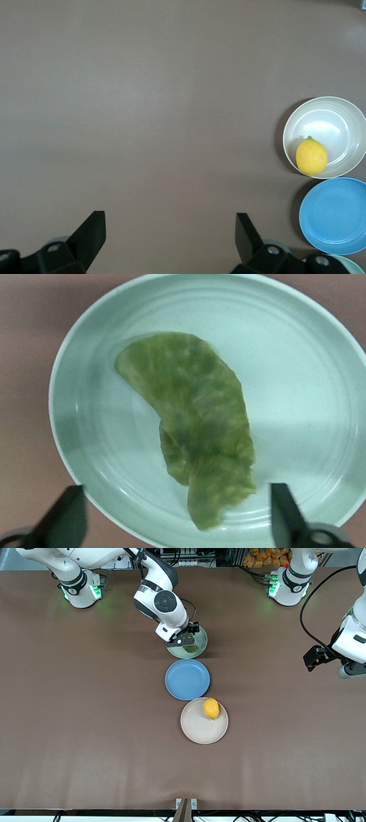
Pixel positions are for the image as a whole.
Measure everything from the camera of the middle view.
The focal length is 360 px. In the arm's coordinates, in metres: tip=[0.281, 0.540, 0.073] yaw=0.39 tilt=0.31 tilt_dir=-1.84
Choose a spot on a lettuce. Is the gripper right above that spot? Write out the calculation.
Lettuce: at (191, 422)
Where the gripper would land: (201, 430)
Gap right in the image ≈ -0.005 m
Gap up in the image ≈ 0.005 m
Image right, in the arm's axes = (cos(yaw), sin(yaw)) = (cos(0.39), sin(0.39)) = (0.925, 0.380)
Image up, in the arm's axes = (-sin(yaw), cos(yaw)) = (-0.380, 0.925)
Move = gap right · image right + gap up · image up = -0.005 · (0.925, 0.380) + 0.005 · (-0.380, 0.925) = (-0.007, 0.003) m
Goal = tip + move = (0.281, 0.540) + (-0.007, 0.003) = (0.274, 0.543) m
Length of the move = √((-0.007)² + 0.003²) = 0.008 m
Lined up (within 0.02 m)? 0.008 < 0.02, so yes
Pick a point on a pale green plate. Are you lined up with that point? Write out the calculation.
Pale green plate: at (312, 387)
Where the gripper would land: (201, 430)
Gap right in the image ≈ 0.063 m
Gap up in the image ≈ 0.026 m
Image right, in the arm's axes = (cos(yaw), sin(yaw)) = (cos(0.39), sin(0.39)) = (0.925, 0.380)
Image up, in the arm's axes = (-sin(yaw), cos(yaw)) = (-0.380, 0.925)
Move = gap right · image right + gap up · image up = 0.063 · (0.925, 0.380) + 0.026 · (-0.380, 0.925) = (0.048, 0.048) m
Goal = tip + move = (0.281, 0.540) + (0.048, 0.048) = (0.329, 0.588) m
Length of the move = √(0.048² + 0.048²) = 0.068 m
Lined up (within 0.02 m)? 0.068 ≥ 0.02, so no
